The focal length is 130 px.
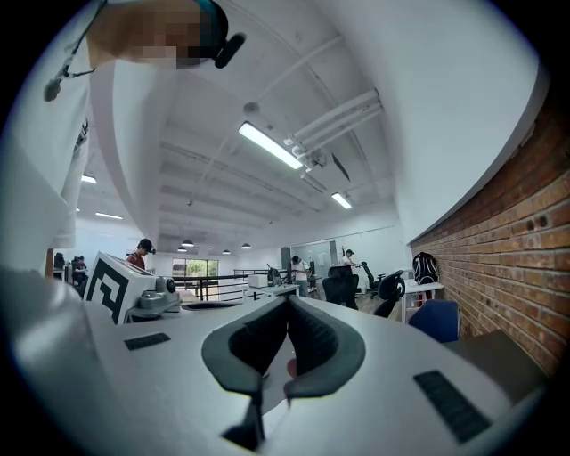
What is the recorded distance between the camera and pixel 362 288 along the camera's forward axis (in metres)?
4.162

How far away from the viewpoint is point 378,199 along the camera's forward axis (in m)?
4.266

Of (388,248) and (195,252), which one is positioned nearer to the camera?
(388,248)

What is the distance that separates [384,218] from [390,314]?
125.13 inches

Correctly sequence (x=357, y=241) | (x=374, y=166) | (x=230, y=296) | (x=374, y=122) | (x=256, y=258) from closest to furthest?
(x=374, y=122) → (x=374, y=166) → (x=230, y=296) → (x=357, y=241) → (x=256, y=258)

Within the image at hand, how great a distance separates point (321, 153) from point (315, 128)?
0.835 m

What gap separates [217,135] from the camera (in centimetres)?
204.7

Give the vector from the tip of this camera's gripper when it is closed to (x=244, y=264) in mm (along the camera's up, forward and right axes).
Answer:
(-1339, 5133, -1734)

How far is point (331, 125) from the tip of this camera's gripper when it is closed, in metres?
2.024

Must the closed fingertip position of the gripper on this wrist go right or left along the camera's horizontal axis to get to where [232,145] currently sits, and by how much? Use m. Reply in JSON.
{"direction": "left", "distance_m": 1.100}

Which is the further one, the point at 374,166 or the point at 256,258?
the point at 256,258

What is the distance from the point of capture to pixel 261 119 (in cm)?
172.3

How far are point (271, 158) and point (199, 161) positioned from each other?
1675 mm

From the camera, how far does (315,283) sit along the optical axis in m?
5.281

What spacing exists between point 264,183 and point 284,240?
3.162m

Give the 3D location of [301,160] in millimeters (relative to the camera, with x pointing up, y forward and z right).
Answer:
(1140, 2056, 227)

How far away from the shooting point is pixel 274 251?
5.373 m

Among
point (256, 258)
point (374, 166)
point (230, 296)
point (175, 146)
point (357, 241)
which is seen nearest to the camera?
point (175, 146)

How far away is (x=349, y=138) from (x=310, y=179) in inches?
43.38

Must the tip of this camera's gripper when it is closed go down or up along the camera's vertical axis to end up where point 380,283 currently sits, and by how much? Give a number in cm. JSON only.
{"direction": "down", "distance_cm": 30.6}

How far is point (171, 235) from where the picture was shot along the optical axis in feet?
16.109

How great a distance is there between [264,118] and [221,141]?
1.027 metres

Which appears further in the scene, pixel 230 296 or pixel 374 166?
pixel 230 296

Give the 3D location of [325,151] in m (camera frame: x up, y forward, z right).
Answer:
(1.523, 2.348, 0.732)

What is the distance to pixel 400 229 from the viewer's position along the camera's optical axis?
368.9 cm

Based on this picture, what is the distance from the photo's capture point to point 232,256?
5288 millimetres

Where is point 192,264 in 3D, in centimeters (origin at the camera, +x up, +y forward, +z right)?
(-143.3, 487.8, -394.5)
